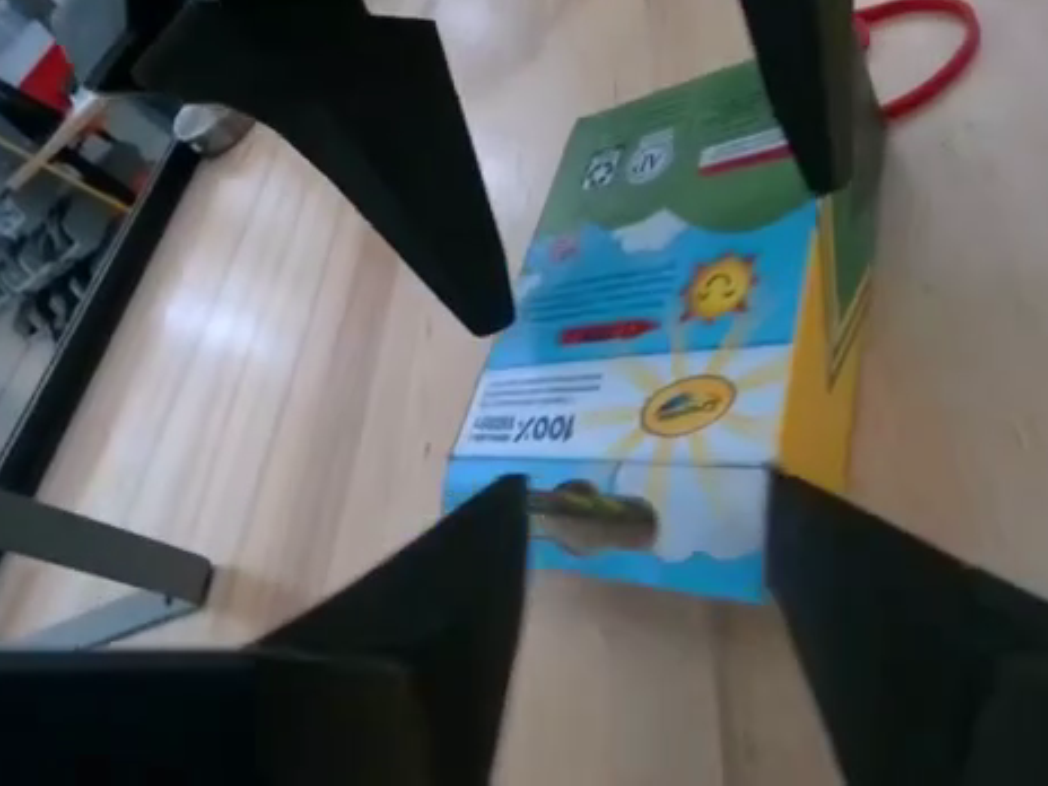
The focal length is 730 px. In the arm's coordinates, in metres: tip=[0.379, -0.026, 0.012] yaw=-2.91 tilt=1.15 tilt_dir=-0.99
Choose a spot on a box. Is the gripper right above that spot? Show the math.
Box: at (674, 380)
Where the gripper would land: (653, 513)
Error right in the image: about 0.007 m
Error up in the image: about 0.020 m
Image right, in the arm's axes = (cos(yaw), sin(yaw)) = (cos(-2.91), sin(-2.91)) = (-0.973, -0.230)
Image up, in the arm's axes = (-sin(yaw), cos(yaw)) = (0.230, -0.973)
Move = error right * image right + error up * image up = 0.007 * (-0.973, -0.230) + 0.020 * (0.230, -0.973) = (-0.002, -0.021) m
Goal = tip + move = (0.379, -0.026) + (-0.002, -0.021) = (0.377, -0.047) m
Distance to move = sqrt((-0.002)^2 + (-0.021)^2) = 0.021 m
Lined up (within 0.02 m)? 0.021 >= 0.02, so no
